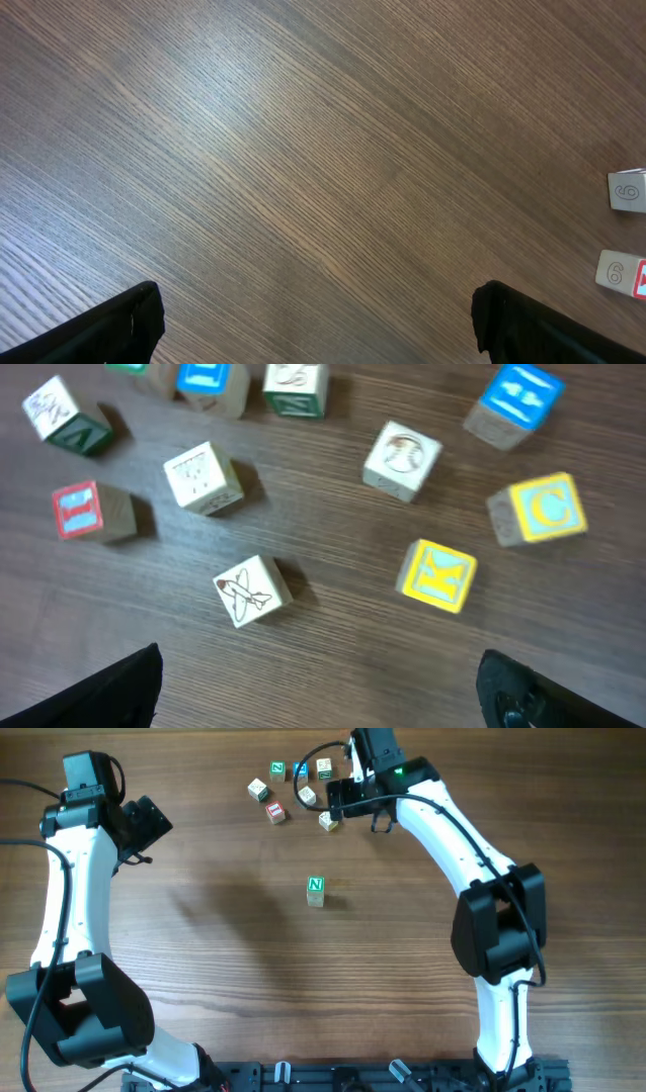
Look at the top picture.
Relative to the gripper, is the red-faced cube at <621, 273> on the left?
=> no
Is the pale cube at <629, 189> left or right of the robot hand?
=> Horizontally, the pale cube at <629, 189> is offset from the gripper to the right.
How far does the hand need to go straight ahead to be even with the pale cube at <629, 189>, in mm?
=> The forward distance from the fingertips along the approach axis to the pale cube at <629, 189> is 156 millimeters.
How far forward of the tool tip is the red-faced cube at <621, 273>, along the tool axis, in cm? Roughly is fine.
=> The approach-axis offset between the TCP and the red-faced cube at <621, 273> is 13 centimeters.
